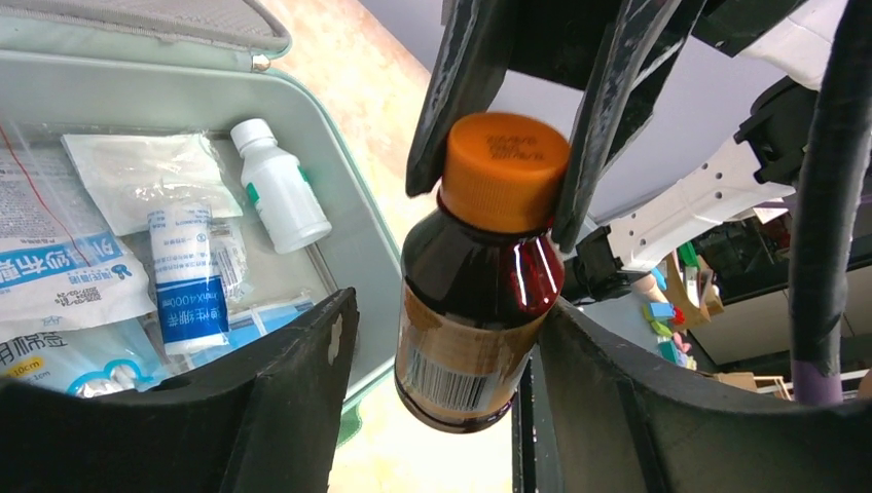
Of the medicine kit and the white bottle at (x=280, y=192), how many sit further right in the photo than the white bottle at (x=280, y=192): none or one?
none

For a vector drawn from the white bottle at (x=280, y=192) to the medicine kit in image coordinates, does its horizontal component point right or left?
left

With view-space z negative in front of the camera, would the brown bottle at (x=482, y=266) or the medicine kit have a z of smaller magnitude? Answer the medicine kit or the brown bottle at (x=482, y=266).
the brown bottle

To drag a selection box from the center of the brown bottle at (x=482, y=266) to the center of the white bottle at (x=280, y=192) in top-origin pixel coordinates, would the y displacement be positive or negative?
negative

